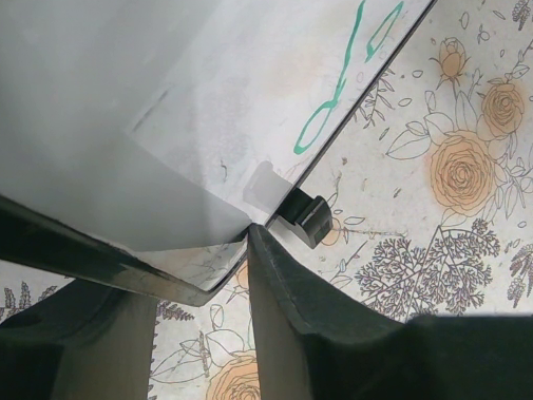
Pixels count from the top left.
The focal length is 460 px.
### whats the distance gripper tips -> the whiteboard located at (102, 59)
Distance is 11.0 centimetres.

